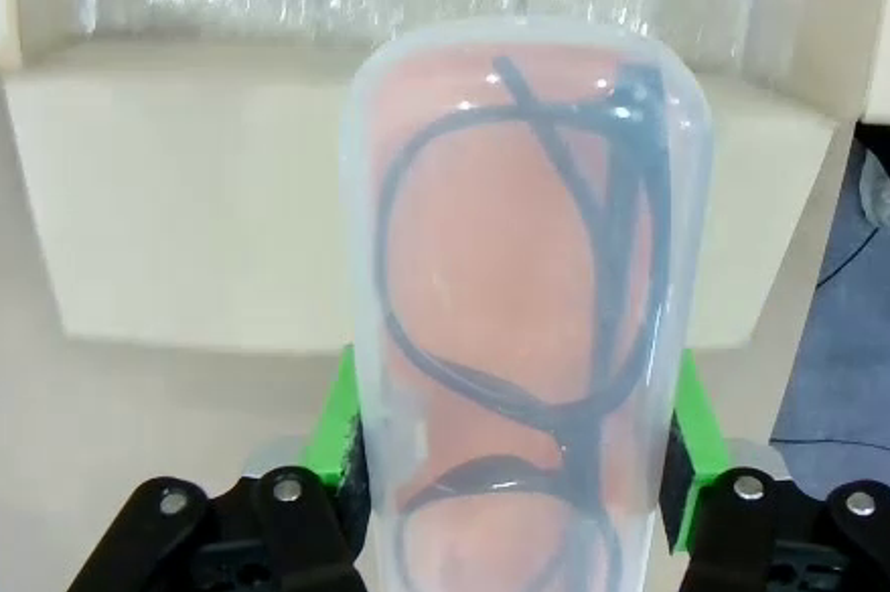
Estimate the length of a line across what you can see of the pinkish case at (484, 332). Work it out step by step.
Physical span: about 5.4 cm
Endpoints: (355, 332), (686, 332)
Apparent span = 686 - 355 = 331 px
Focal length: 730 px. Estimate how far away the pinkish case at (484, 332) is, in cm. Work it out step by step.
Depth = focal length * physical span / apparent span = 730 * 5.4 / 331 = 11.9 cm
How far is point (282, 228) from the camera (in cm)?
28.1
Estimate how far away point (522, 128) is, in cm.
10.7
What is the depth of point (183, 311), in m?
0.295
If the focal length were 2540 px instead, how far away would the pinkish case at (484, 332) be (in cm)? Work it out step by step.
Depth = focal length * physical span / apparent span = 2540 * 5.4 / 331 = 41.4 cm
